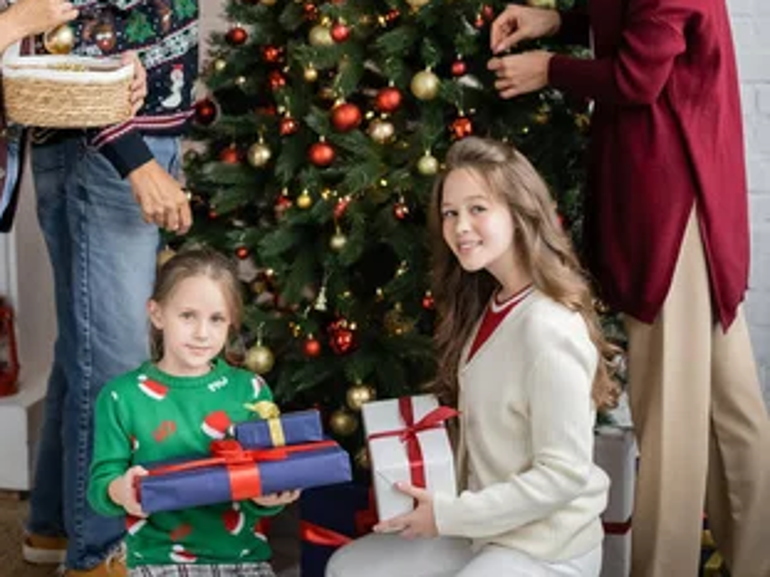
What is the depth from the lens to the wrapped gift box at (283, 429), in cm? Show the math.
Edge pixels: (231, 438), (323, 424)
Physical span across the view ≈ 17.0 cm
Apparent span = √((323 - 231)² + (438 - 424)²) = 93 px
Focal length ≈ 1620 px
Distance from the camera = focal length · physical span / apparent span = 1620 · 17.0 / 93 = 296.1 cm
